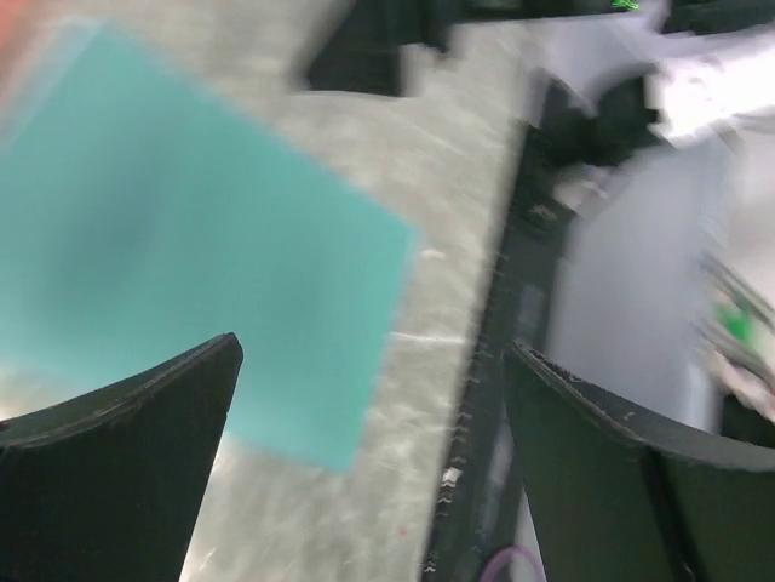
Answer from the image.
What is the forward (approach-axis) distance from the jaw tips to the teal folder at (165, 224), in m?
0.17 meters

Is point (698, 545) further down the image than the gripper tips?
yes

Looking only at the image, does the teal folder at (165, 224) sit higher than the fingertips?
yes

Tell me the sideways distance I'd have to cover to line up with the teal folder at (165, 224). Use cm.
16 centimeters to the left

